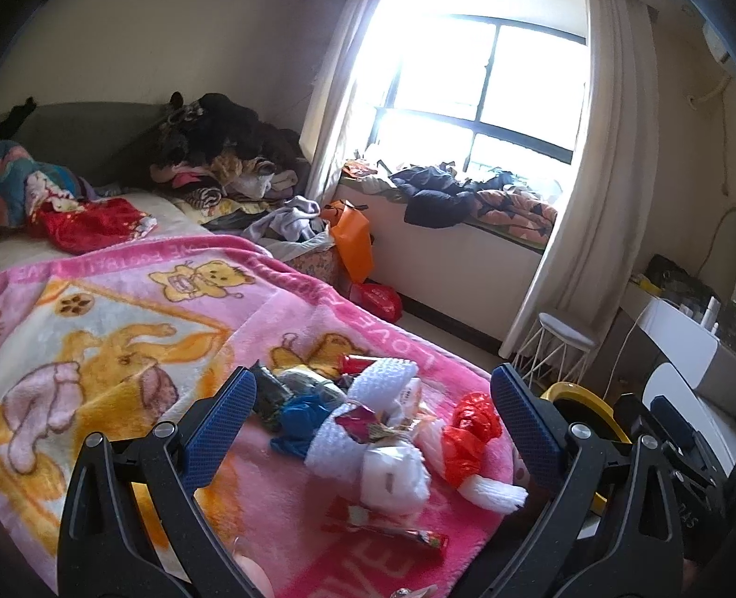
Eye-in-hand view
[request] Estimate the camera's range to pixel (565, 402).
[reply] The camera is separated from pixel (565, 402) by 39.5 cm.
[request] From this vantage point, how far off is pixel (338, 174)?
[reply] Pixel (338, 174) appears at a camera distance of 188.6 cm.
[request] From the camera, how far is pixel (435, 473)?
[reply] Pixel (435, 473) sits 26.2 cm from the camera.
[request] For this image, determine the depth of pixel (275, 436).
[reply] The distance from the camera to pixel (275, 436) is 25.2 cm.
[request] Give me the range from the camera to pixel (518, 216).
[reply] The estimated depth of pixel (518, 216) from the camera is 135.0 cm.
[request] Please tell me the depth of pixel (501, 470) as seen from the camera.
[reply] From the lens, pixel (501, 470) is about 29.1 cm away.
